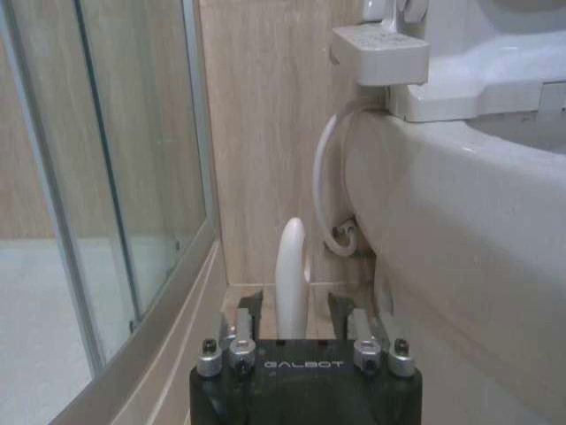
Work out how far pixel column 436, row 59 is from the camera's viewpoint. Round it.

14 in

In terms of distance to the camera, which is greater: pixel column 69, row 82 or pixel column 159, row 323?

pixel column 159, row 323

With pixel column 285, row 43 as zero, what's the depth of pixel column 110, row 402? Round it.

-10 in

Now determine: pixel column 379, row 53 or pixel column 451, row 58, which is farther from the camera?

pixel column 451, row 58

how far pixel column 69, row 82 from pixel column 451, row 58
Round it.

20 in

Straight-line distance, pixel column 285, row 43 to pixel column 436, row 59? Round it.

16 in

